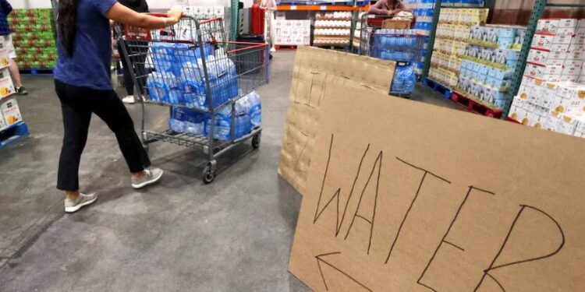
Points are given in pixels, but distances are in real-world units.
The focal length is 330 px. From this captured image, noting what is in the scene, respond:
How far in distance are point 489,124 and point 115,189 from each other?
250 centimetres

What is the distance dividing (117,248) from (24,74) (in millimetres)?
6463

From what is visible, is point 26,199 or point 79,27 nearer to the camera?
point 79,27

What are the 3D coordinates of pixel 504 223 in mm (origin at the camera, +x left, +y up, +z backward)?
(-646, -236, -1001)

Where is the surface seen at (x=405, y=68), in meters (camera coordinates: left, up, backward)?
(-1.54, 1.07, -4.49)

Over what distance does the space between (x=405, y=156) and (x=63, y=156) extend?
6.89ft

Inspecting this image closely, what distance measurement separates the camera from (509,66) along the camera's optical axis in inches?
155

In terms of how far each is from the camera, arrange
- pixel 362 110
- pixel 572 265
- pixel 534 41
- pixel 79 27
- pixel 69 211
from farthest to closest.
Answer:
pixel 534 41, pixel 69 211, pixel 79 27, pixel 362 110, pixel 572 265

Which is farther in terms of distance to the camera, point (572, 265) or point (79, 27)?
point (79, 27)

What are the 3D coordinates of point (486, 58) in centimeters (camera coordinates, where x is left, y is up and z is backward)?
(-256, 116, -433)

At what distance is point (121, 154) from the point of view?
10.1 feet

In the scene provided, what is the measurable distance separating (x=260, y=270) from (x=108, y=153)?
7.07 ft

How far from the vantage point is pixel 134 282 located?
5.46ft

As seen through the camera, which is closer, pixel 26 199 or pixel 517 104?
pixel 26 199

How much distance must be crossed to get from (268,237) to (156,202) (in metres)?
0.90

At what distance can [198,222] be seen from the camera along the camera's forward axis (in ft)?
6.99

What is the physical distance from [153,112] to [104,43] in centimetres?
245

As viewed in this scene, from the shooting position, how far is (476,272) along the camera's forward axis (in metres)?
1.06

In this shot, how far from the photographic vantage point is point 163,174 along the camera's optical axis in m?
2.72

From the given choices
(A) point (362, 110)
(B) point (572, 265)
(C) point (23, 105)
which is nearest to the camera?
(B) point (572, 265)

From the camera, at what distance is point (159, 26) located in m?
2.05

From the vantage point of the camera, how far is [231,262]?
180cm

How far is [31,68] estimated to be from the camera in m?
6.27
